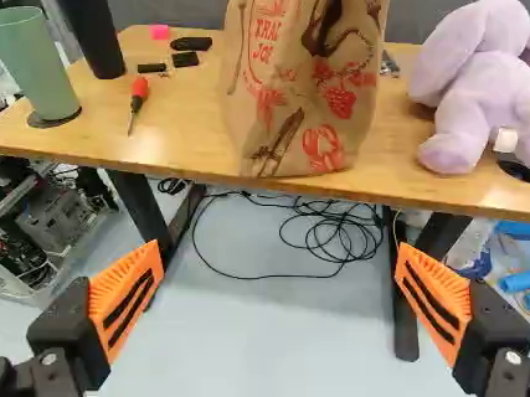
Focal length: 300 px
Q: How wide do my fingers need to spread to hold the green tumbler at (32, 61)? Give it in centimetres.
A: ~8 centimetres.
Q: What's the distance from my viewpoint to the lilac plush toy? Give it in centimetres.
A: ~43 centimetres.
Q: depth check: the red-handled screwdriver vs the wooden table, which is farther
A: The red-handled screwdriver.
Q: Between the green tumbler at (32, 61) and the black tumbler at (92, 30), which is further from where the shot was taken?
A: The black tumbler.
